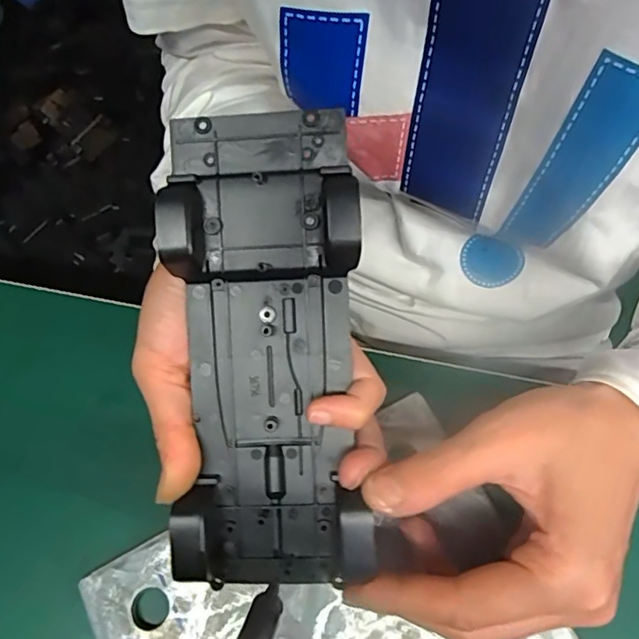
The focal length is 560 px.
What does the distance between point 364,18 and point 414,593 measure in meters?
0.23

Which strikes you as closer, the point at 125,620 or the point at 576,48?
the point at 576,48

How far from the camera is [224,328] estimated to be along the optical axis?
0.24 meters

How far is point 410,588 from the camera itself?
214mm

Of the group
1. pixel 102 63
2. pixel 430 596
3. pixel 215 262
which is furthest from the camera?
pixel 102 63

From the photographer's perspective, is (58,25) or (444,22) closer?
(444,22)

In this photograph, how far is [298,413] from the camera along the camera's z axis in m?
0.24

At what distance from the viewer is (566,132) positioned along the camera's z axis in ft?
0.77

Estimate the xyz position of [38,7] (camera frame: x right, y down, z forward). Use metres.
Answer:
(-0.515, -0.572, 1.036)

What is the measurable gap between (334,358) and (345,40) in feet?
0.45

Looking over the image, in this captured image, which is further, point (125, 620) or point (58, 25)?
point (58, 25)

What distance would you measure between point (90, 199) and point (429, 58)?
0.74 m

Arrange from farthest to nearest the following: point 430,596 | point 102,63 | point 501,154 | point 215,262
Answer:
1. point 102,63
2. point 501,154
3. point 215,262
4. point 430,596

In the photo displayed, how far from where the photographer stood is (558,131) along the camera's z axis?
0.24 m

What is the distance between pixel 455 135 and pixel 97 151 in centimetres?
77.4

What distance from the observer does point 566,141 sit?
239 mm

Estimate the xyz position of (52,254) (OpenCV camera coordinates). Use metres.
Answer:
(-0.397, -0.097, 0.840)

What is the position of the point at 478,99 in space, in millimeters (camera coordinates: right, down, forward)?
(70, -97, 249)

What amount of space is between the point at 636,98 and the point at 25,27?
1163mm

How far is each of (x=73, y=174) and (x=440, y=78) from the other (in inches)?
31.65

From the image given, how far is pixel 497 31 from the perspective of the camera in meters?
0.23

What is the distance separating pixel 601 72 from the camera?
21.3 centimetres

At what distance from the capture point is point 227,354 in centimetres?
23.9
